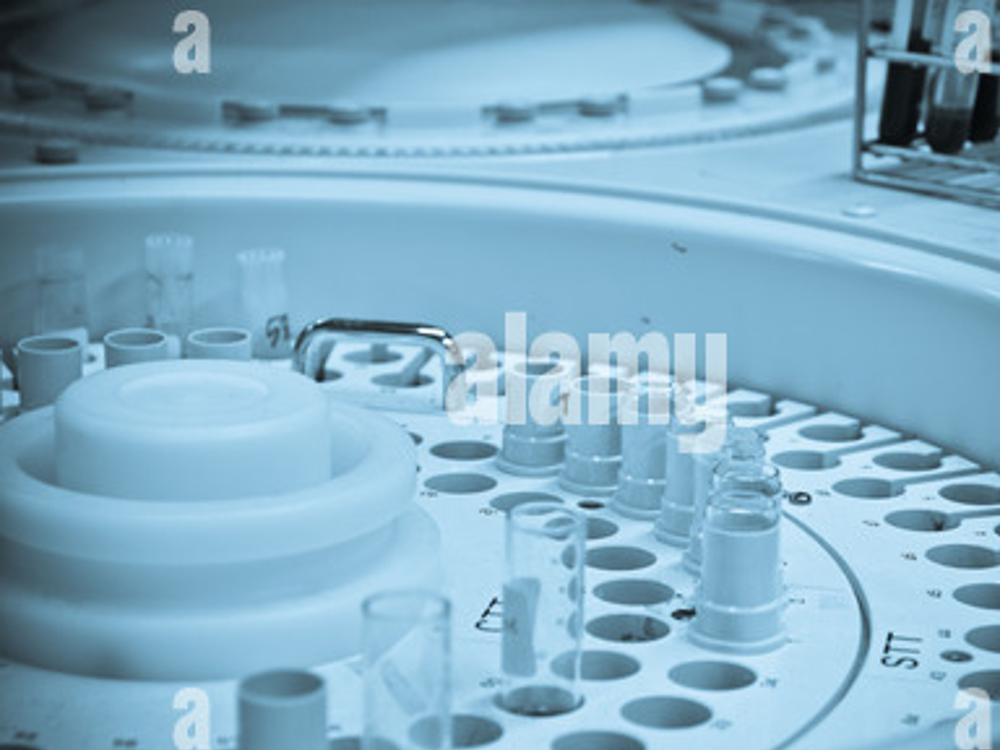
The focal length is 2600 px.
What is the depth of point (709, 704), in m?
0.537
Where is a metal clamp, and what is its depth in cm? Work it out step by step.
Position in the image: (381, 332)
Endpoints: (298, 337), (462, 360)
Size in the image = sqrt((462 - 298)**2 + (360 - 337)**2) = 166 px
Real size ~ 4.2 cm
Depth = focal length * real size / size in the image = 2600 * 4.2 / 166 = 65.8 cm
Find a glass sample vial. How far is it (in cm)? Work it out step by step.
Position in the image: (542, 610)
Endpoints: (537, 714), (545, 503)
Size in the image = sqrt((545 - 537)**2 + (714 - 503)**2) = 211 px
Real size ~ 4.3 cm
Depth = focal length * real size / size in the image = 2600 * 4.3 / 211 = 53.0 cm
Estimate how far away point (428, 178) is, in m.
0.779
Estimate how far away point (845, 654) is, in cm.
56.0
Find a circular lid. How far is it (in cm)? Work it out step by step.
Position in the image: (191, 430)
Endpoints: (58, 433), (329, 430)
Size in the image = sqrt((329 - 58)**2 + (433 - 430)**2) = 271 px
Real size ~ 5.8 cm
Depth = focal length * real size / size in the image = 2600 * 5.8 / 271 = 55.6 cm
